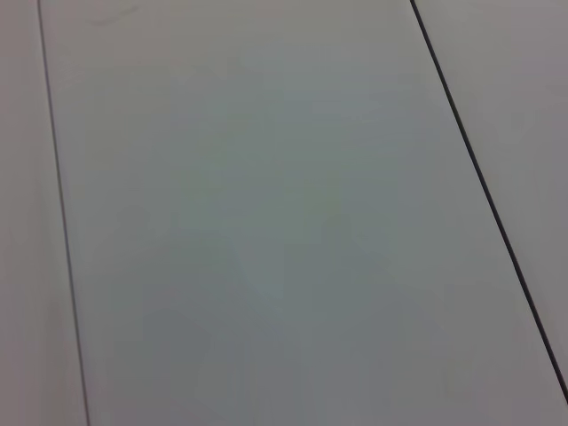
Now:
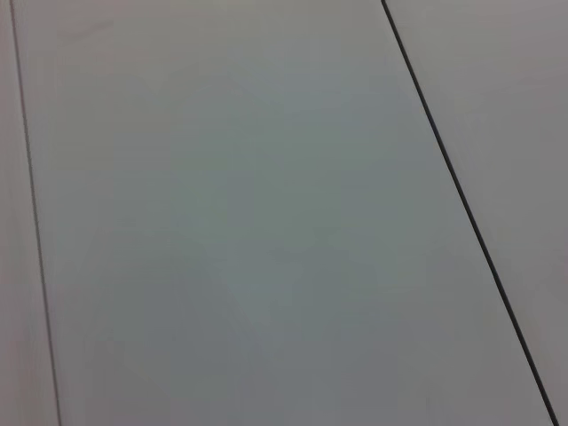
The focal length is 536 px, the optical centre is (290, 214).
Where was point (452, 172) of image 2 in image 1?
[476, 167]
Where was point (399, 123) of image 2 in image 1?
[425, 119]
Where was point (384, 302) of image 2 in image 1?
[408, 290]
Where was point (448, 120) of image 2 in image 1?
[473, 116]
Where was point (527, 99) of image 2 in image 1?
[551, 97]
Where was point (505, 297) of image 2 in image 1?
[525, 288]
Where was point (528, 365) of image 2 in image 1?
[546, 353]
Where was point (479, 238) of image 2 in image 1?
[501, 231]
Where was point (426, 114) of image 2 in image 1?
[451, 111]
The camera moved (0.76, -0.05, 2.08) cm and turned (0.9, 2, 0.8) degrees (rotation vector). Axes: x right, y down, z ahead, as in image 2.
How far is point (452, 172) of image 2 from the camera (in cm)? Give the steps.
Match in image 1: (476, 167)
Lens distortion: small
Without the rotation = (476, 167) rotated by (-0.9, -2, -0.8) degrees = (454, 174)
Shift in x = 454 - 452 = 2 px, too small to triangulate
Estimated depth ≈ 42.2 cm
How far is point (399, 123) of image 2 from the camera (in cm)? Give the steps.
Match in image 1: (425, 119)
Lens distortion: small
Without the rotation = (425, 119) rotated by (-0.9, -2, -0.8) degrees = (404, 127)
Shift in x = 404 - 399 = 5 px, too small to triangulate
Estimated depth ≈ 43.8 cm
